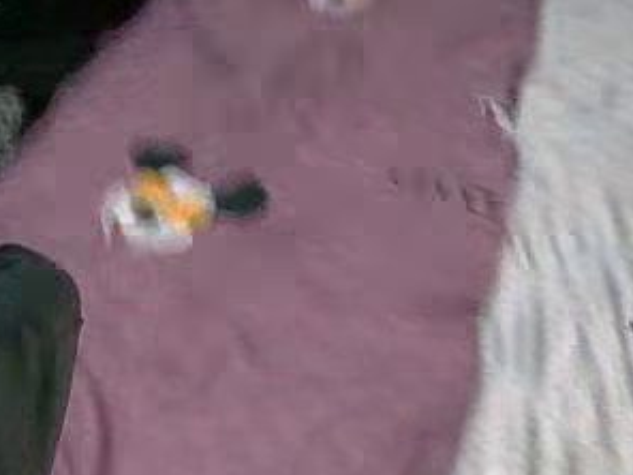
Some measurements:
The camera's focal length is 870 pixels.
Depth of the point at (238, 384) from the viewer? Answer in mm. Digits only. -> 565
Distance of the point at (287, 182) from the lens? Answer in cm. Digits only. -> 74.9
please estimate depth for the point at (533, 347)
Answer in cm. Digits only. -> 63.7
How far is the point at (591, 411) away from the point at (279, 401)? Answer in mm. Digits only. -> 215
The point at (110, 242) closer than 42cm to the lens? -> No.
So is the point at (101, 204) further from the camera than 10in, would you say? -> Yes.
